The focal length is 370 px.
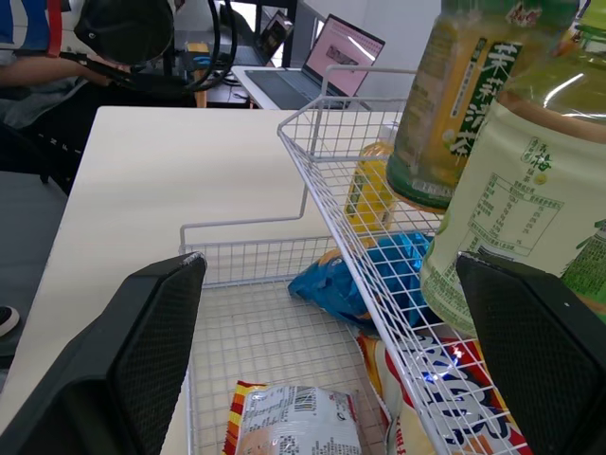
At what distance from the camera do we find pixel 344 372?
0.314m

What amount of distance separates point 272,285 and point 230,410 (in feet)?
0.460

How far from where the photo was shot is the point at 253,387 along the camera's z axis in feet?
0.943

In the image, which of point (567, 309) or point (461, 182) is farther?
point (461, 182)

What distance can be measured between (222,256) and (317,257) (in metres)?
0.107

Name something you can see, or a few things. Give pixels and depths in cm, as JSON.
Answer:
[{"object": "open laptop", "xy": [343, 43], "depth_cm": 122.0}]

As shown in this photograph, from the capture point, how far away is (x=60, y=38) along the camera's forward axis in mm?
241

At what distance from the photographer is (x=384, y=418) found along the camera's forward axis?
10.55 inches

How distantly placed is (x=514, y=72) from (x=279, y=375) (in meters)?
0.265

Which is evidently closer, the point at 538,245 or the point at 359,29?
the point at 538,245

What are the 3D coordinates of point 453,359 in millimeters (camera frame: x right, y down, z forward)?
(96, 85, 239)

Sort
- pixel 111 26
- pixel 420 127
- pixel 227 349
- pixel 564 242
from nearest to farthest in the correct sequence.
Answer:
pixel 564 242
pixel 420 127
pixel 111 26
pixel 227 349

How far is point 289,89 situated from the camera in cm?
121.1

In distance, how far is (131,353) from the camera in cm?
6.1

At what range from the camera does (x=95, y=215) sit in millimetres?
438

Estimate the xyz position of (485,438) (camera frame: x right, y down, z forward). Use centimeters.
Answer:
(10.0, 11.6, 20.3)

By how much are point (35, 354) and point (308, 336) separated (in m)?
0.227

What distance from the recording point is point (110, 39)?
24.3 centimetres
